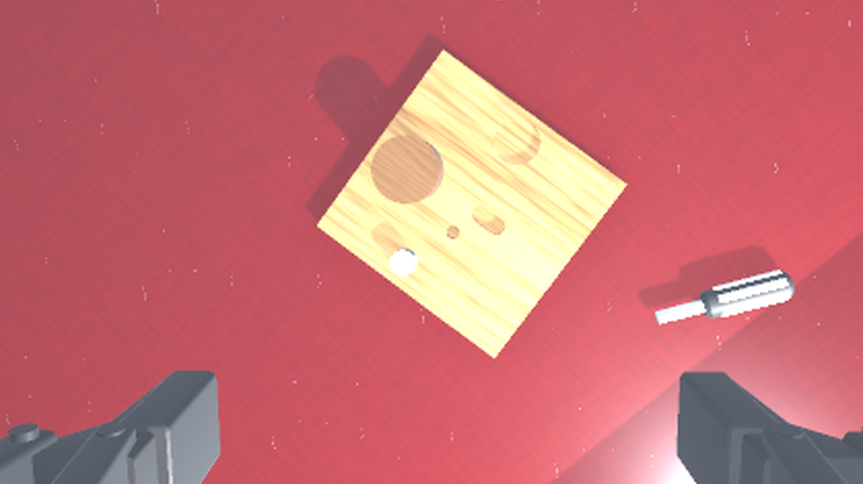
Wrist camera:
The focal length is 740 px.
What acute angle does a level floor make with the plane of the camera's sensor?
7°

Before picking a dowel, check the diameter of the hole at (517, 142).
3.3 cm

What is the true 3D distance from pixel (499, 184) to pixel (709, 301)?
16.7 cm

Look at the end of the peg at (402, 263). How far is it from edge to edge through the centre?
1.8 cm

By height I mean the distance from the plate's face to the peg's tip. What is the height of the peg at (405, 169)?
4.0 cm

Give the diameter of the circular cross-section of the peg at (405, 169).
4.6 cm

